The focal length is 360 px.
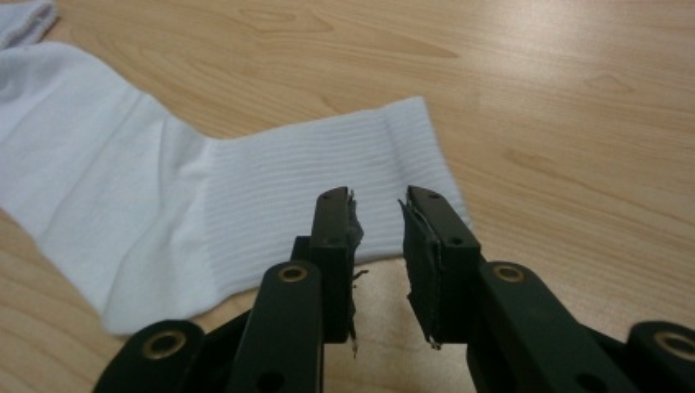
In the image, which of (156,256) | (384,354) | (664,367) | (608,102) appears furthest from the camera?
(608,102)

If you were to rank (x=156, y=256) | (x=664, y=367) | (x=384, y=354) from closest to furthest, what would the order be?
(x=664, y=367) → (x=384, y=354) → (x=156, y=256)

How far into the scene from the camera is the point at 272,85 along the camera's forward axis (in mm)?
187

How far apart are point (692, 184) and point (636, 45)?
0.083 meters

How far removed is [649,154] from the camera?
15.5 centimetres

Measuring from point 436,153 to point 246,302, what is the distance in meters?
0.102

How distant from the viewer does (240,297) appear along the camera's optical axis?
0.139m

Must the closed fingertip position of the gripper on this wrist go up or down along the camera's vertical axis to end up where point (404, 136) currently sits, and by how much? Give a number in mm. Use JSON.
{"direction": "up", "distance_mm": 34}

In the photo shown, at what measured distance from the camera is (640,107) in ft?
0.548

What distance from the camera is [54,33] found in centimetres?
21.8

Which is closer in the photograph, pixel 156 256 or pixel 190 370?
pixel 190 370

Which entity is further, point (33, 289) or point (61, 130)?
point (61, 130)

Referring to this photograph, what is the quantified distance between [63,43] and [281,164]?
163 millimetres

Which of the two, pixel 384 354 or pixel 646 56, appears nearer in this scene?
pixel 384 354

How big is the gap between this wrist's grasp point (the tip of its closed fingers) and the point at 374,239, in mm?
35

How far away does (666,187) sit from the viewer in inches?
5.83

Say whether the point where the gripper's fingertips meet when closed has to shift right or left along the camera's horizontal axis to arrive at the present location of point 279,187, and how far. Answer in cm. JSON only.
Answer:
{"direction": "left", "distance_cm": 3.9}

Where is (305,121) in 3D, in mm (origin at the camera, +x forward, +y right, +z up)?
(175, -20, 36)

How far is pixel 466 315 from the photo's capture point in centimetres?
7.6

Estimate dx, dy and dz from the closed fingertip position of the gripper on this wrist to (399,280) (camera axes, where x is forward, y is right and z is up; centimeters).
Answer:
(2.5, 1.1, -2.6)

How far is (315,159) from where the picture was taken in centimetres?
16.5

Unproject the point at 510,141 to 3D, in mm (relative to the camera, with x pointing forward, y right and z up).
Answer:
(163, 75, 25)

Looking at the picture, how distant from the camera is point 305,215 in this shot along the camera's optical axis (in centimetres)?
15.2

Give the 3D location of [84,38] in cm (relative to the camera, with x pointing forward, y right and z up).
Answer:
(21.5, -15.9, 9.6)

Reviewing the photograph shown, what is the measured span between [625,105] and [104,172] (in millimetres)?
250

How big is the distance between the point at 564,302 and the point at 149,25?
0.261 meters

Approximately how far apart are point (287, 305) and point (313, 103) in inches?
5.34
